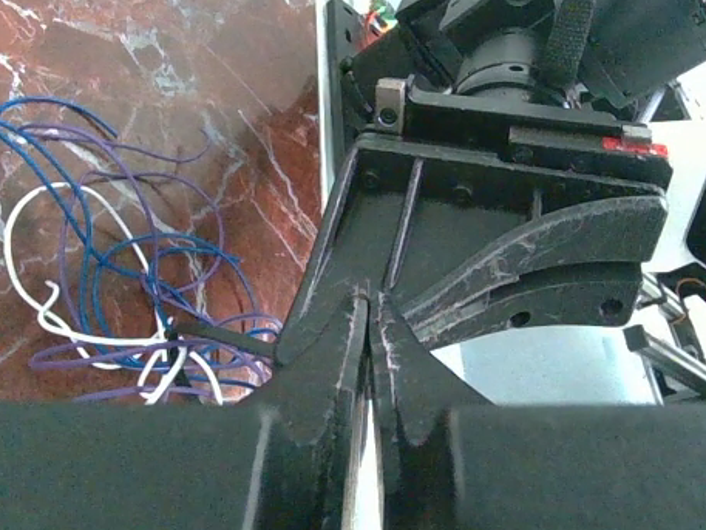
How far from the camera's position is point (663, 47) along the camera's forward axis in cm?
23.3

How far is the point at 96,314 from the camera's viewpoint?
250 millimetres

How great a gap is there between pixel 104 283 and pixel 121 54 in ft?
0.430

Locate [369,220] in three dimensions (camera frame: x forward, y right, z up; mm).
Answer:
(189, 5, 14)

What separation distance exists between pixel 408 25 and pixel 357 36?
10.5cm

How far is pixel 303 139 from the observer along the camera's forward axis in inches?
15.91

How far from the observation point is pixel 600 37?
0.240m

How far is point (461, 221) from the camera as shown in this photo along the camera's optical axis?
186mm

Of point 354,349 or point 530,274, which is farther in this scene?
point 530,274

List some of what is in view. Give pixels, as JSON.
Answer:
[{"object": "wires", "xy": [105, 272]}]

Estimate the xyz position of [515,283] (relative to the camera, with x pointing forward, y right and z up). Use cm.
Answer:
(18.5, 5.0, -0.6)

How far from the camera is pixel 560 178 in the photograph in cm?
17.8

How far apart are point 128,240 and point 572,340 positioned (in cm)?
46.8

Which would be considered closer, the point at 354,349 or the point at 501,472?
the point at 501,472

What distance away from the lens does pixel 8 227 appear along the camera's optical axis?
0.235 meters

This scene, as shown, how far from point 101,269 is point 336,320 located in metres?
0.171

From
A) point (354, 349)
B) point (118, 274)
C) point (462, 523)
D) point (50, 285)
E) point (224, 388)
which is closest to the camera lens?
point (462, 523)

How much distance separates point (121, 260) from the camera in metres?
0.267
